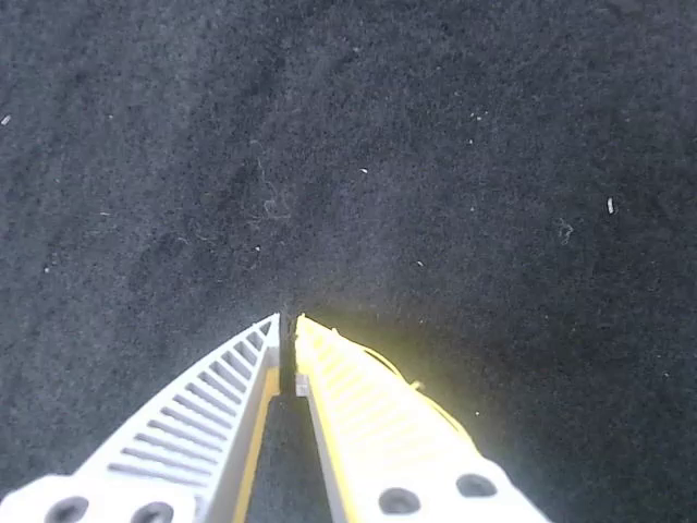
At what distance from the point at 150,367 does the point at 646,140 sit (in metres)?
0.15

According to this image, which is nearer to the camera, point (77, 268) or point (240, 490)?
point (240, 490)

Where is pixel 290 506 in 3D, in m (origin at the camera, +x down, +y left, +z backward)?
(0.064, 0.012, -0.127)

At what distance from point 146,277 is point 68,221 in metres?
0.03

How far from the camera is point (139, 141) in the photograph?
0.14 meters

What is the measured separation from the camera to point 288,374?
129 mm

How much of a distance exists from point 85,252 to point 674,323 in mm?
160

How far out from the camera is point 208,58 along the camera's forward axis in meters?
0.14

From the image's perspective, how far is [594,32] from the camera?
0.14m

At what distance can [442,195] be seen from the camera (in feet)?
0.45

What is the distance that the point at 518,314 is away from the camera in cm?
13.3

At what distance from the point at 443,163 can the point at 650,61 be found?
6.4cm

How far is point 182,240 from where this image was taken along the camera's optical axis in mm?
136

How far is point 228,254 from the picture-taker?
0.14 m

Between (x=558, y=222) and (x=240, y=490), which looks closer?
(x=240, y=490)

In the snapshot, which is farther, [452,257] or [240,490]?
[452,257]

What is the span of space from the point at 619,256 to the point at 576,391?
0.124 ft

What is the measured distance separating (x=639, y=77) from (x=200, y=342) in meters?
0.14

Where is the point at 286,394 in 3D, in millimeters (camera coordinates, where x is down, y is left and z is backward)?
(36, 13, -129)

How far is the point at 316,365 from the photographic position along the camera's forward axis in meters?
0.11

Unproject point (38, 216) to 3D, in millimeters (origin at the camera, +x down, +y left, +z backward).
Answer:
(-11, 83, -138)
